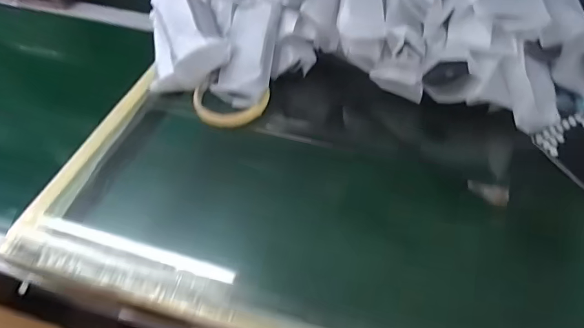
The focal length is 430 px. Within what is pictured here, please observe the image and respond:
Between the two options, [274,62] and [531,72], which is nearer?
[531,72]

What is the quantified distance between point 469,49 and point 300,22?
19.9 centimetres

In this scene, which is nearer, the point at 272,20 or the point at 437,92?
the point at 437,92

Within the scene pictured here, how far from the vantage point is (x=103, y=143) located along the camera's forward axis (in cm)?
51.8

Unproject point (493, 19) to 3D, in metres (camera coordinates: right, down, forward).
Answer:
(0.200, -0.144, 0.397)

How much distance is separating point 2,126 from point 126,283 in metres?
1.310

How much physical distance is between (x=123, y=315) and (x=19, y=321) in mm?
111

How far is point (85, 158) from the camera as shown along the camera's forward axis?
0.508 m

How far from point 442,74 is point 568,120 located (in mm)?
150

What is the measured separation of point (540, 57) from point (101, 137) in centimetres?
50.1

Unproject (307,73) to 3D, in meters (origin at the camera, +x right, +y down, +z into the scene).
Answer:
(0.023, -0.113, 0.536)

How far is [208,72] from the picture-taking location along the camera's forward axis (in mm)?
524

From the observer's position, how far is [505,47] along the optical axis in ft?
1.299

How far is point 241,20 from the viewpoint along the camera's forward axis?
21.08 inches

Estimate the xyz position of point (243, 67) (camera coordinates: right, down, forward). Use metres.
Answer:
(-0.052, -0.113, 0.510)

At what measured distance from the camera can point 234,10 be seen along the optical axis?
0.550 meters

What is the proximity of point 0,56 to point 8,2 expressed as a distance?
0.496 m

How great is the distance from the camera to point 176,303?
0.386 m

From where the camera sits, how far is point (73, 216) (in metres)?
0.488

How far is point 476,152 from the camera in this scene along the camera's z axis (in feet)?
1.627
